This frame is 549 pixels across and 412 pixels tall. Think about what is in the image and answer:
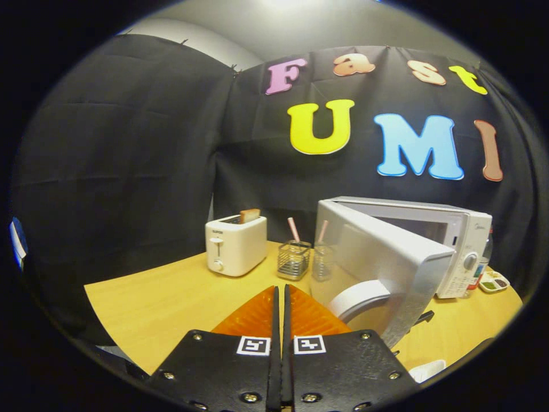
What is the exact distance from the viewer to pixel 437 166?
1.557 feet

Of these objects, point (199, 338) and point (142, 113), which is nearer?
point (199, 338)

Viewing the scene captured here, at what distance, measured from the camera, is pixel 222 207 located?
1.011 m

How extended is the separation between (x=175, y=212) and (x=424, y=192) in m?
1.095

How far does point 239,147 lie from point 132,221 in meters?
0.687

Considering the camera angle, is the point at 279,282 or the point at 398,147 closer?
the point at 279,282

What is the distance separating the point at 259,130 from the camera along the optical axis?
34.80 inches

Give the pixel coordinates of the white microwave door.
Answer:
[381,262]

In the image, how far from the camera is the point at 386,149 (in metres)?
0.585

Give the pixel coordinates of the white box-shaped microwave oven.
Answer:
(427, 229)

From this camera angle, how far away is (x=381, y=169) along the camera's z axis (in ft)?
1.978

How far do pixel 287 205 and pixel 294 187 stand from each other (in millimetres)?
96

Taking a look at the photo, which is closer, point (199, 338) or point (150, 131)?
point (199, 338)

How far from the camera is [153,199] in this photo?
762 millimetres

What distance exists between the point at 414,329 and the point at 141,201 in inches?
42.16

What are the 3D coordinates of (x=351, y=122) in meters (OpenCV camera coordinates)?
(0.312, -0.399, 0.651)

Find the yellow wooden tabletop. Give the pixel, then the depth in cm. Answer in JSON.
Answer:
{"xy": [163, 303], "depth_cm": 32.1}

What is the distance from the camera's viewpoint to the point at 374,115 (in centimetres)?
60.0

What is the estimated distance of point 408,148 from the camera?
535 mm

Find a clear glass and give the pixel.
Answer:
(321, 261)

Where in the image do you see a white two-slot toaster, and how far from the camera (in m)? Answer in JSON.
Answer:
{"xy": [235, 245], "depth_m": 0.481}

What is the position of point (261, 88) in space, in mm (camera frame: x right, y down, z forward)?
(-87, -787, 894)

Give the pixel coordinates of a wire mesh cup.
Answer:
(294, 260)
